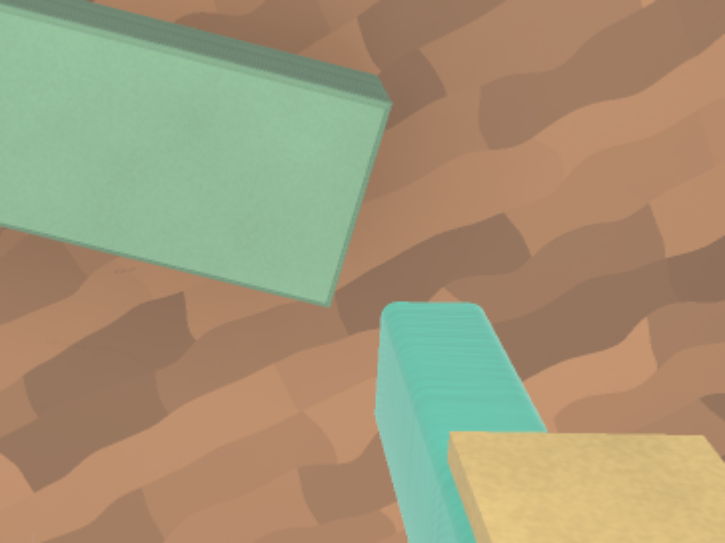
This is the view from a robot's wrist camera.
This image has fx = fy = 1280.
Find the distance between the spot at (244, 372) and the camera. (Unit: inches) Use a full sentence. From the viewpoint of this photo, the spot at (244, 372) is 10.8 inches away.
Could you estimate how far the spot at (356, 204) is from the camera? (Unit: inches) Use a full sentence. The spot at (356, 204) sits 9.2 inches from the camera.
distance camera the block seen at (122, 132)
(Unit: inches) Use a full sentence. From the lens, the block seen at (122, 132) is about 8.9 inches away.
How far is the spot at (428, 106) from where the picture was taken? (Unit: inches) Use a full sentence. The spot at (428, 106) has a depth from the camera of 10.2 inches.
